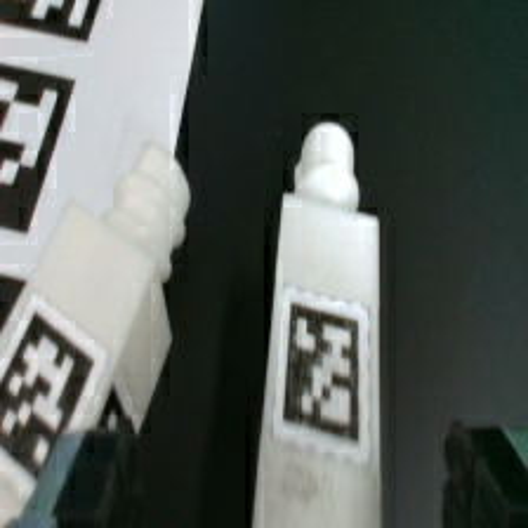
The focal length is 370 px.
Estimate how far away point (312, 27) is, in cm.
19.9
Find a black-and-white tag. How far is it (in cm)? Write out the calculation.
Pixel: (321, 401)
Edges: (279, 370), (369, 376)
Span in the image = √((369 − 279)² + (376 − 370)²) = 90 px
True span ≈ 2.4 cm
Depth = focal length × true span / span in the image = 370 × 2.4 / 90 = 9.9 cm
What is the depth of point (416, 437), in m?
0.130
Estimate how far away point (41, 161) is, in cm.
15.7
